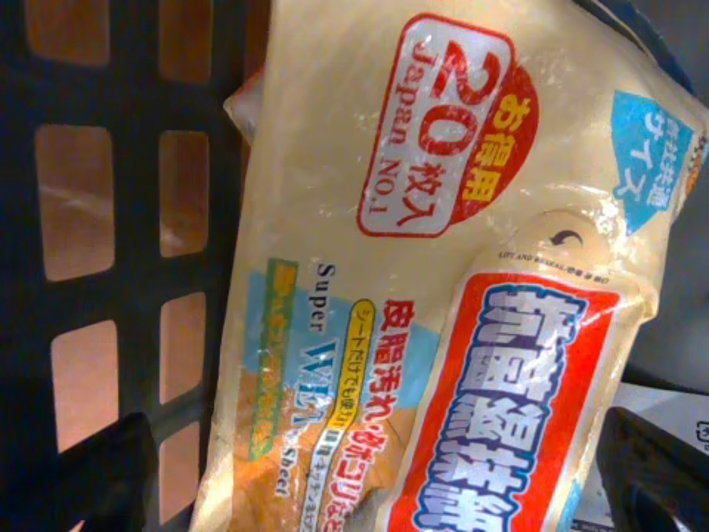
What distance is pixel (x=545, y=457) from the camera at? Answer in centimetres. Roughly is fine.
Roughly 13 cm from the viewpoint.

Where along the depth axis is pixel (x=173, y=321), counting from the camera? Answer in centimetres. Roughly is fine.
I'd say 11 cm.

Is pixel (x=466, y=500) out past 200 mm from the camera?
Nope

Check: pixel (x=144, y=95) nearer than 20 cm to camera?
Yep

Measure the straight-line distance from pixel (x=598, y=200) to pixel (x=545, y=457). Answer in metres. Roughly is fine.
Just about 0.07 m.

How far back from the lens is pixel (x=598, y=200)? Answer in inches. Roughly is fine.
4 in, roughly.

